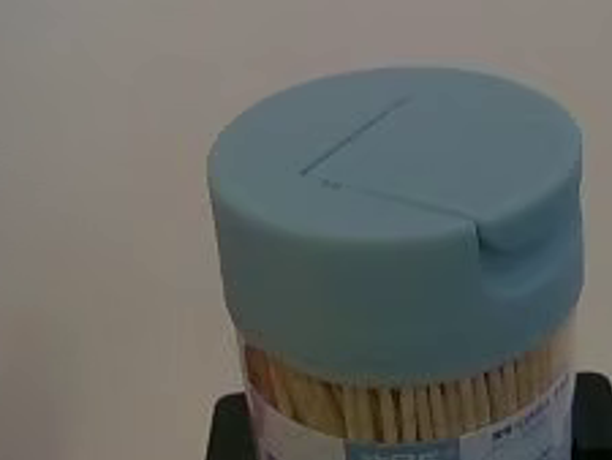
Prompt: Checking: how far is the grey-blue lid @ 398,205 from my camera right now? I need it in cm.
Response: About 11.4 cm

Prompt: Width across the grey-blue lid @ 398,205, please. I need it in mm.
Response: About 41 mm

